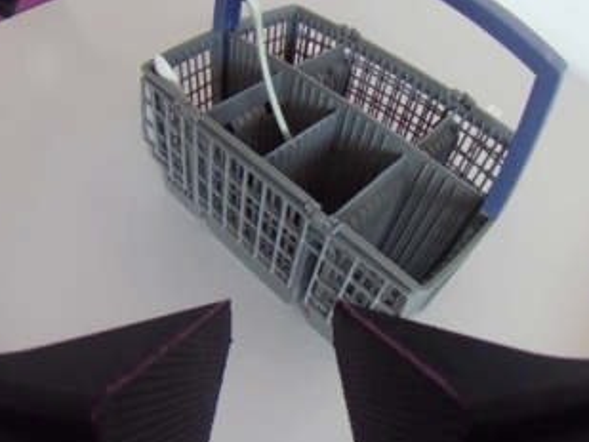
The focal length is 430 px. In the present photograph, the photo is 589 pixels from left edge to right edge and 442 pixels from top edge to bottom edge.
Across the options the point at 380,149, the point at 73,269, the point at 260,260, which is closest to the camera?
the point at 380,149

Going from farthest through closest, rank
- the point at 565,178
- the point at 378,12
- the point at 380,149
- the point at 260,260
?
the point at 378,12 > the point at 565,178 > the point at 260,260 > the point at 380,149

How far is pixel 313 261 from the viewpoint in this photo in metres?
0.224

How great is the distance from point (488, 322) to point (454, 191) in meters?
0.139

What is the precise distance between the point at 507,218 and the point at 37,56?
0.566 meters

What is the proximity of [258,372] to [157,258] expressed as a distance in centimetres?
11.2

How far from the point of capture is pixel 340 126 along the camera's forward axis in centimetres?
26.0

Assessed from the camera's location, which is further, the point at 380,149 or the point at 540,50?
the point at 380,149

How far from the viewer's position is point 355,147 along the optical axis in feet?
0.858

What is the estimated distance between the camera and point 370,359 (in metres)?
0.079

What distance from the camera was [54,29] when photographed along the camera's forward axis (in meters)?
0.486

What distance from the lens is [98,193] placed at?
337 mm

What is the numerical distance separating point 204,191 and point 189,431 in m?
0.212

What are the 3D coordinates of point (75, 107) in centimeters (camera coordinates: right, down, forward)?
(-22.6, -11.5, 39.5)

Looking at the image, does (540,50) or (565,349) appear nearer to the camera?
(540,50)

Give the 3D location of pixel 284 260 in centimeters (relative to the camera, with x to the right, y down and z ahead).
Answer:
(-0.5, 2.2, 24.6)

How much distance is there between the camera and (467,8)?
0.156 metres

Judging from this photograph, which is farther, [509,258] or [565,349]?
[509,258]

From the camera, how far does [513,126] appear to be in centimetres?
45.7

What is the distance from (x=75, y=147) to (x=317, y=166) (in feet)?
0.783

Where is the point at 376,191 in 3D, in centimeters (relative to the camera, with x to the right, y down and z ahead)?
(4.4, -1.6, 23.0)

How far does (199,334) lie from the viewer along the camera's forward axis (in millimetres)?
82

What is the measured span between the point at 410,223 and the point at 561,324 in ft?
0.601
